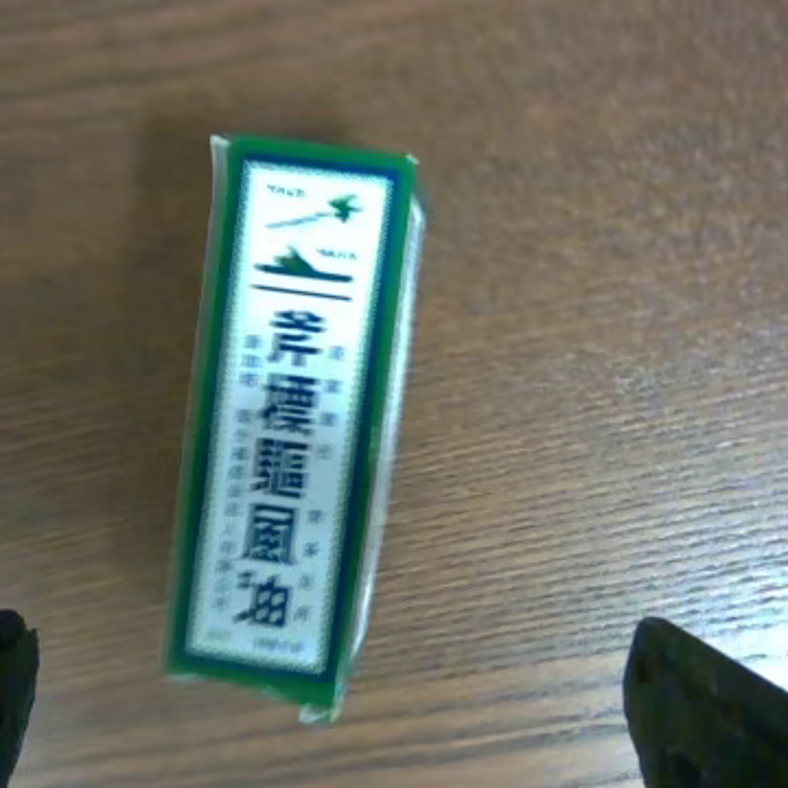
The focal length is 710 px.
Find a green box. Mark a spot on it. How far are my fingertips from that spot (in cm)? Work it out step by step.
Where the fingertips would meet: at (325, 652), depth ≈ 9.5 cm
Green box: at (316, 230), depth ≈ 11.8 cm
Ahead = object depth - fingertip depth = 11.8 - 9.5 = 2.3 cm
Right of the fingertips ≈ -0.2 cm
Down from the fingertips ≈ -6.2 cm
Distance = √(ahead² + right² + down²) = √(2.3² + (-0.2)² + (-6.2)²) = 6.6 cm
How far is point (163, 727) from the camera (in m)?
0.150
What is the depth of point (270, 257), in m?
0.119
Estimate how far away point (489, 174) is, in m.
0.143
